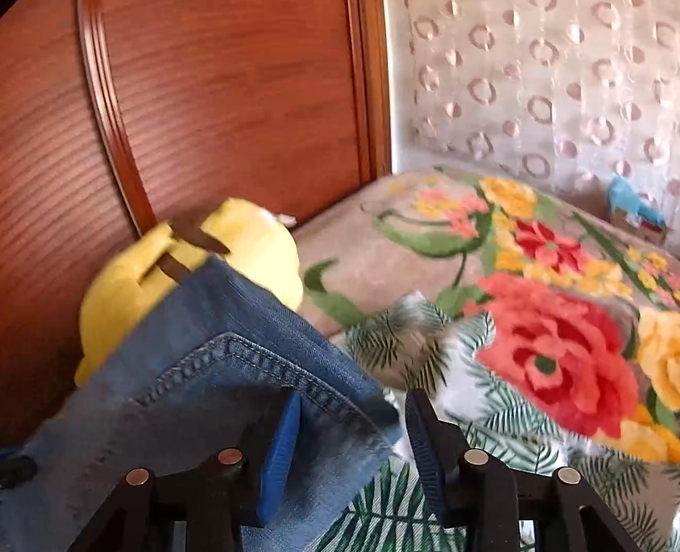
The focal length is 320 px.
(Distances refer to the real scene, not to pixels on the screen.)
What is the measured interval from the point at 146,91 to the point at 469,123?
1.610 metres

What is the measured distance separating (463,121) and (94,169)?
5.622 feet

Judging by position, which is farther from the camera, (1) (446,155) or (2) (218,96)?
(1) (446,155)

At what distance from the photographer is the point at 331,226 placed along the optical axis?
75.0 cm

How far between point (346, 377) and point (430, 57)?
1893 mm

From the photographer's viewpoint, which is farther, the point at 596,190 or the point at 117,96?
the point at 596,190

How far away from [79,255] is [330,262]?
46.6 cm

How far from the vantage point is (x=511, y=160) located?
1.521 m

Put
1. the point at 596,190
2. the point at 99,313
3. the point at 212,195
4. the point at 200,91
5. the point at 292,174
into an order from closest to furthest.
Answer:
1. the point at 99,313
2. the point at 200,91
3. the point at 212,195
4. the point at 292,174
5. the point at 596,190

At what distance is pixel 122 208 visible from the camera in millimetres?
479

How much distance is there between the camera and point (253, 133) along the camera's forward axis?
0.652m

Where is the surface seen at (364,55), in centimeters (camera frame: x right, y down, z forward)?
(6.3, -64.3, 79.5)

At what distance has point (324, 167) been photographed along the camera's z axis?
864 mm

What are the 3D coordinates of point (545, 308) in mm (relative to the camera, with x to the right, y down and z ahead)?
(393, 52, 543)

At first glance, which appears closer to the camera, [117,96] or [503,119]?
[117,96]

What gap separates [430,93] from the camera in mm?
1600

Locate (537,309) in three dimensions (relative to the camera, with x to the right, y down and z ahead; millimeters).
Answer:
(372, 54, 542)

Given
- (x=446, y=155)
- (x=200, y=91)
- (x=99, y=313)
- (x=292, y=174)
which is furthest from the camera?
(x=446, y=155)

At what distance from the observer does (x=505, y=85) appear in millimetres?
1313

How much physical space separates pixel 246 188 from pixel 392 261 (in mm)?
352

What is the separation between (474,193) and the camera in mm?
916

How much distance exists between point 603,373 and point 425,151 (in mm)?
1691

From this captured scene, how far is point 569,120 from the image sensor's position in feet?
3.900
